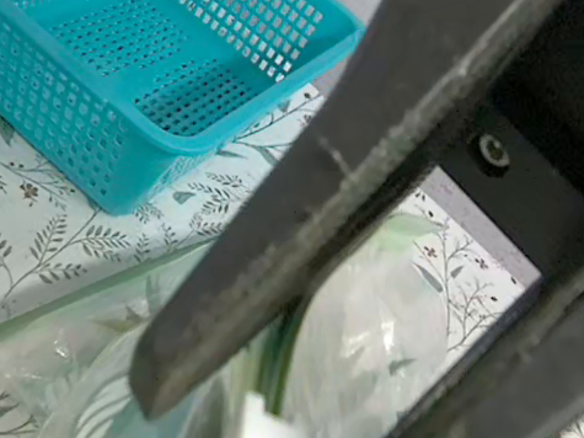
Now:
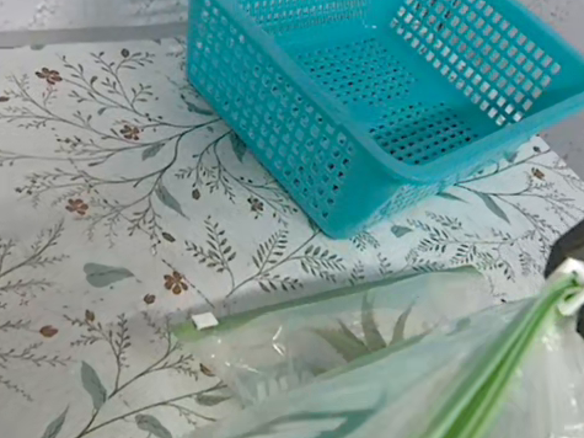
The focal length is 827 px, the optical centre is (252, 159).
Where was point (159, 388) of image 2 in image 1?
out of view
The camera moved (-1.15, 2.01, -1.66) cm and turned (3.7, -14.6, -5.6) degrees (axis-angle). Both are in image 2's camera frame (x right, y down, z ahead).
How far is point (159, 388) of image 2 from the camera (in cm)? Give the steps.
In image 1: out of view, so can't triangulate
Depth by eye: about 47.0 cm
